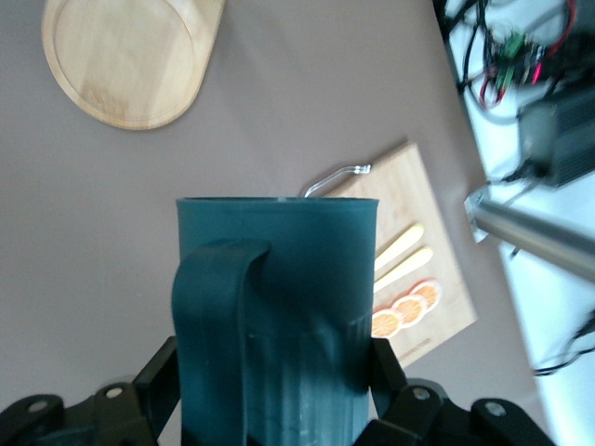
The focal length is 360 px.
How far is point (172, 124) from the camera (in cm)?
37.4
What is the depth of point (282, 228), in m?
0.106
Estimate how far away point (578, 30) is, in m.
0.454
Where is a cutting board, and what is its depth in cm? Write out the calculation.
Position in the image: (128, 59)
Edge pixels: (49, 65), (206, 65)
Apparent size = 206 - 49 = 157 px
True size: about 13.8 cm
Depth = focal length * true size / apparent size = 360 * 13.8 / 157 = 31.6 cm
